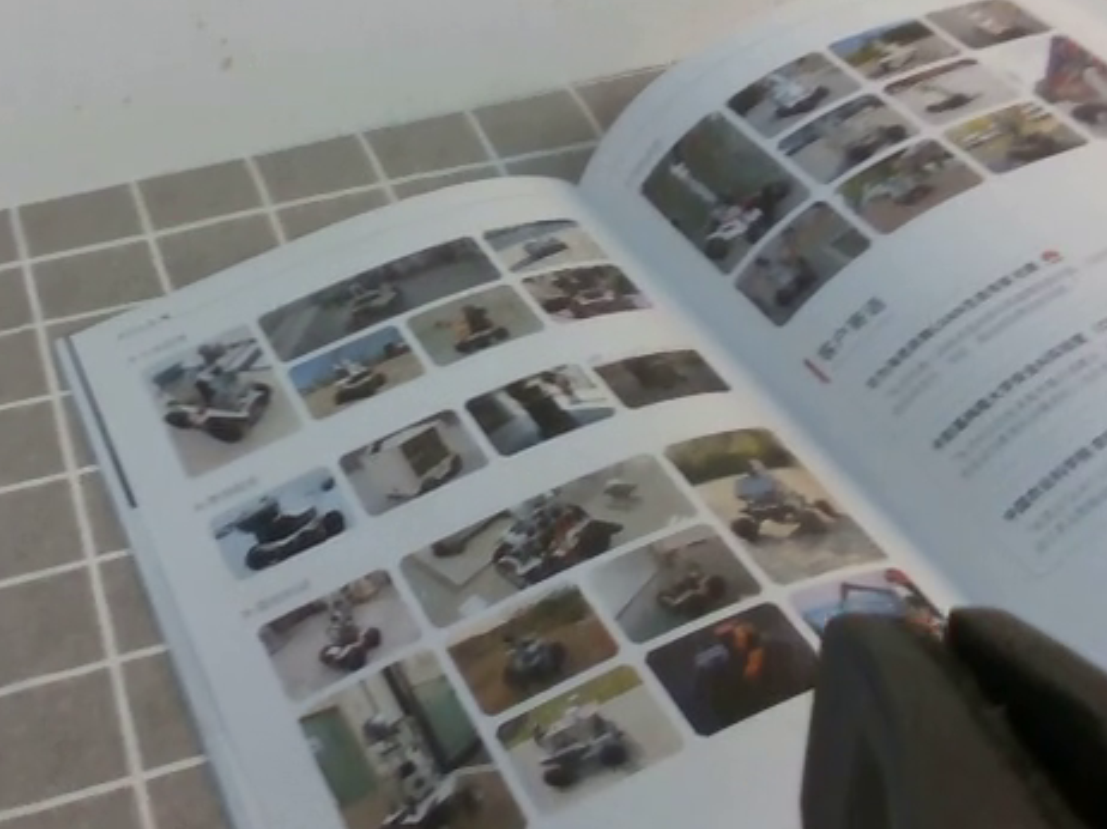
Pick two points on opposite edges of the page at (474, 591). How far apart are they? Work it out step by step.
Real size: about 20.6 cm
Opposite edges: (191, 697), (809, 467)
Apparent size = sqrt((809 - 191)^2 + (697 - 467)^2) = 659 px
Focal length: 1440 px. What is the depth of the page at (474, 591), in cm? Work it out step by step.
Depth = focal length * real size / apparent size = 1440 * 20.6 / 659 = 45.0 cm
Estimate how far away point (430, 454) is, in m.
0.47
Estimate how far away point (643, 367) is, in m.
0.49
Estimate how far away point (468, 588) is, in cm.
42.7
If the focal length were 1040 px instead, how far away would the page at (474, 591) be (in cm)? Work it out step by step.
Depth = focal length * real size / apparent size = 1040 * 20.6 / 659 = 32.5 cm
